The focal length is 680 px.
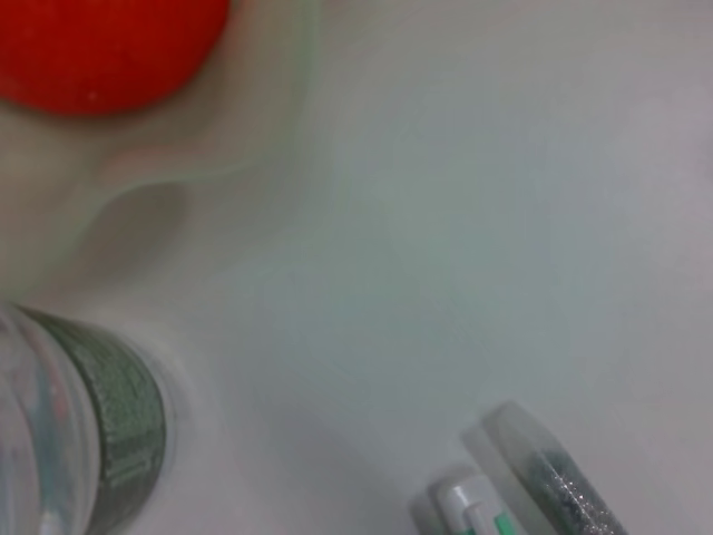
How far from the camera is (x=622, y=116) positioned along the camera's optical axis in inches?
8.64

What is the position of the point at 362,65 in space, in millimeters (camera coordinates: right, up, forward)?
(4, 66, 218)

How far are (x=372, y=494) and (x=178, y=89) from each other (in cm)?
13.3

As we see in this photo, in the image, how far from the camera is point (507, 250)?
0.21 m

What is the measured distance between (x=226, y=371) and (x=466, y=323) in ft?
0.24

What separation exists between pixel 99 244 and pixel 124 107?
0.136ft

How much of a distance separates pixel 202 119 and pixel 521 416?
13.2 cm

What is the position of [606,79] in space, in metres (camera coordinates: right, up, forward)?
(0.083, 0.062, 0.221)

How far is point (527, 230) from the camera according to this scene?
0.695ft

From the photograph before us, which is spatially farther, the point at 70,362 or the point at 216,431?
the point at 216,431

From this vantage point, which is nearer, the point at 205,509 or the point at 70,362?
the point at 70,362

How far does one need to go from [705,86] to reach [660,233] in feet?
0.17

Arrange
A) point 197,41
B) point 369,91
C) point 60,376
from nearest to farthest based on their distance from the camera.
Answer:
point 60,376, point 197,41, point 369,91

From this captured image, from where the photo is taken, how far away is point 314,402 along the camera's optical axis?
0.20 metres

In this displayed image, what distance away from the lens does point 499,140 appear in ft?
0.71

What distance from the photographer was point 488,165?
0.704 feet

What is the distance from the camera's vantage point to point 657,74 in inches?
8.77

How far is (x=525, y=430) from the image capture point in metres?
0.20

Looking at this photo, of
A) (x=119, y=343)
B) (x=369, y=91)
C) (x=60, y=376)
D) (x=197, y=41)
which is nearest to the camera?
(x=60, y=376)

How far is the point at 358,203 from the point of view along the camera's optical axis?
0.21 meters

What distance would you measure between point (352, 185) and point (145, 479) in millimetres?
105

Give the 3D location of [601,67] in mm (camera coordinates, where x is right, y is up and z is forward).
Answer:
(82, 66, 222)

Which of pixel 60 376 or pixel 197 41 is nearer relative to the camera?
pixel 60 376
